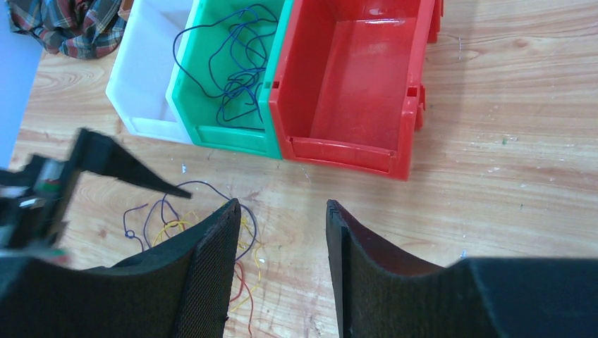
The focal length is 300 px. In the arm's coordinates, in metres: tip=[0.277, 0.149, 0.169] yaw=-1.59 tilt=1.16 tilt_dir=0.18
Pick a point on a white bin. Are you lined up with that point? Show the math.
White bin: at (142, 70)
Where the gripper would land if lowered straight down: (360, 225)
Offset right in the image ≈ -0.270 m
Offset up in the image ≈ 0.206 m
Image right, in the arm's axes = (cos(yaw), sin(yaw)) = (cos(-1.59), sin(-1.59)) = (-0.019, -1.000)
Image up, in the arm's axes = (-sin(yaw), cos(yaw)) = (1.000, -0.019)
Move = offset right × image right + offset up × image up = -0.270 × (-0.019, -1.000) + 0.206 × (1.000, -0.019) = (0.211, 0.266) m
New position = tip + move = (0.277, 0.149) + (0.211, 0.266) = (0.488, 0.415) m
Length of the move = √(0.211² + 0.266²) = 0.340 m
Lined up (within 0.02 m)? 0.340 ≥ 0.02, so no
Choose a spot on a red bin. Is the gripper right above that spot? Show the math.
Red bin: at (348, 96)
Where the gripper would land if lowered straight down: (360, 225)
Offset right in the image ≈ -0.005 m
Offset up in the image ≈ 0.133 m
Image right, in the arm's axes = (cos(yaw), sin(yaw)) = (cos(-1.59), sin(-1.59)) = (-0.019, -1.000)
Image up, in the arm's axes = (-sin(yaw), cos(yaw)) = (1.000, -0.019)
Move = offset right × image right + offset up × image up = -0.005 × (-0.019, -1.000) + 0.133 × (1.000, -0.019) = (0.133, 0.002) m
New position = tip + move = (0.277, 0.149) + (0.133, 0.002) = (0.410, 0.151) m
Length of the move = √(0.133² + 0.002²) = 0.133 m
Lined up (within 0.02 m)? 0.133 ≥ 0.02, so no
